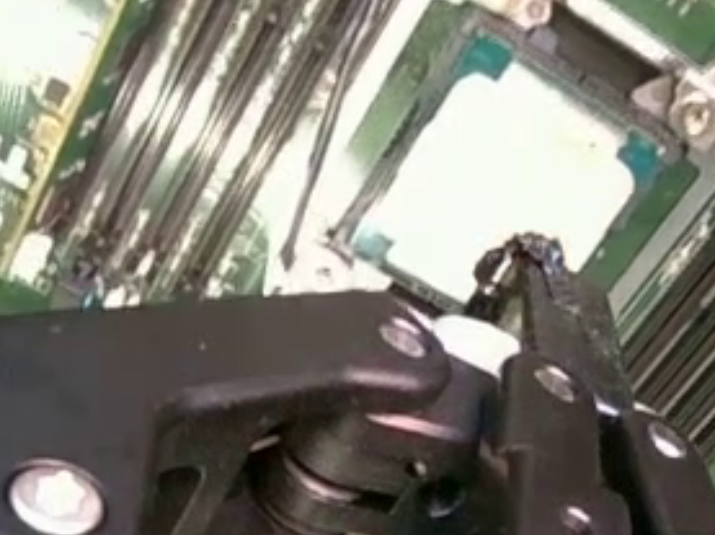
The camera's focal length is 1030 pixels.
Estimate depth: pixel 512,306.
~15.8cm
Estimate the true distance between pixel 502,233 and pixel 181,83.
~7.1cm
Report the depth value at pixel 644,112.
~20.8cm
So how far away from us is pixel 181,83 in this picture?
~21.4cm
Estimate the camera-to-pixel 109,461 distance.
~7.9cm
